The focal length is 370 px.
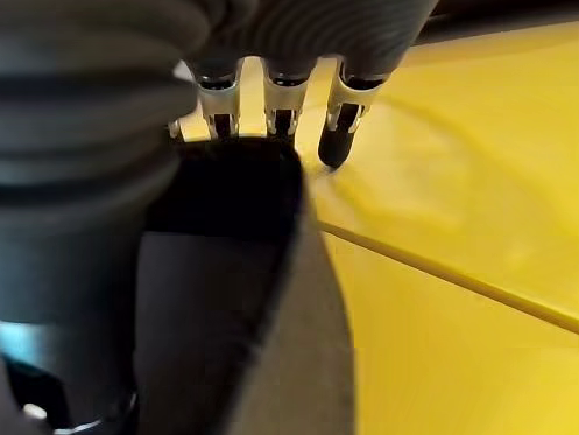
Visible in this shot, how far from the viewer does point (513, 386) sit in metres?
0.113

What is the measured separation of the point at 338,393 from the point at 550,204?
0.097 meters

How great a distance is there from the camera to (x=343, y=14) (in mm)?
76

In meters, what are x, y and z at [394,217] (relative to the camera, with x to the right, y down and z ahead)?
(0.044, 0.000, 0.160)

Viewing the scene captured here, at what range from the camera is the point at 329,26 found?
7.8 cm

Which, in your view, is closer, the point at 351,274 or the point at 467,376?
the point at 467,376

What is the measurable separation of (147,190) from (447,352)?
113mm

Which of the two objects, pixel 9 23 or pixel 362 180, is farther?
pixel 362 180

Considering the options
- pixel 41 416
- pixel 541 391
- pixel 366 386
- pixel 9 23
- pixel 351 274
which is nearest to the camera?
pixel 9 23

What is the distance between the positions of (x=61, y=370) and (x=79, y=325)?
1.2 centimetres

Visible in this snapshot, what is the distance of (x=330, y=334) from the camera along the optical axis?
4.56 inches

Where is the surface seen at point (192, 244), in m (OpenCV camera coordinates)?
(-0.042, 0.012, 0.155)

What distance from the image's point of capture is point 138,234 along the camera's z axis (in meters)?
0.065

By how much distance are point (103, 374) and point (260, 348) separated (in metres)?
0.034

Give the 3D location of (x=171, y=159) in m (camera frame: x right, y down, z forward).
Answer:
(-0.021, -0.010, 0.063)

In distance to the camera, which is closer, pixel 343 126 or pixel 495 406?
pixel 495 406

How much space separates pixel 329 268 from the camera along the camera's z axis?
12.4cm

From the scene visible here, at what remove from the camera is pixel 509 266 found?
13.1cm

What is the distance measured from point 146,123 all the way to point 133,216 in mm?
16

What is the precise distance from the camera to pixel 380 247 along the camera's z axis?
0.155 meters

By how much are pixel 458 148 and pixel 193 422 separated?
144mm

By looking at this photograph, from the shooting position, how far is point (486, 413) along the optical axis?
113 millimetres

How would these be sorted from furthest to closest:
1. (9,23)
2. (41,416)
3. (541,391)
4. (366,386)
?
(366,386) > (541,391) > (41,416) > (9,23)
